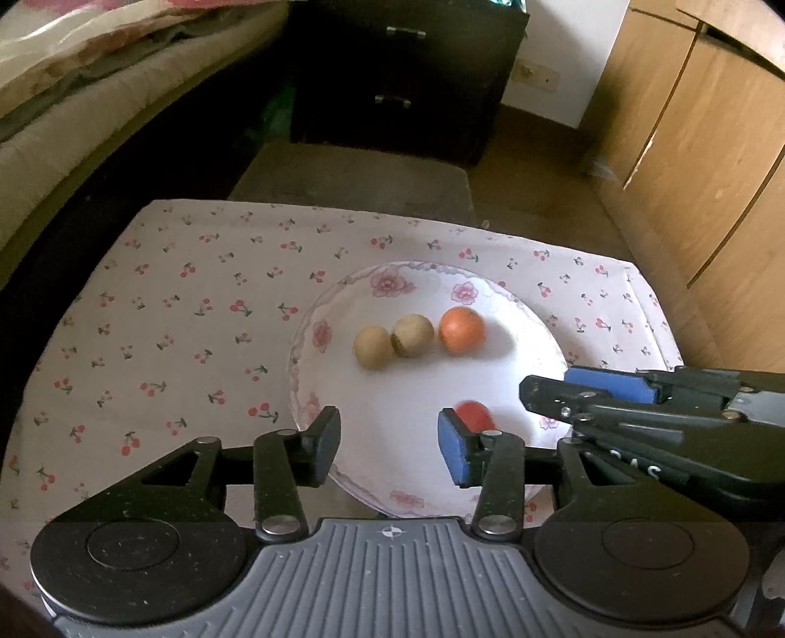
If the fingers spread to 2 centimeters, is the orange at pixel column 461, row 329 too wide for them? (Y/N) Y.
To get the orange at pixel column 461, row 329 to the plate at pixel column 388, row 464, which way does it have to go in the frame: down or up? Down.
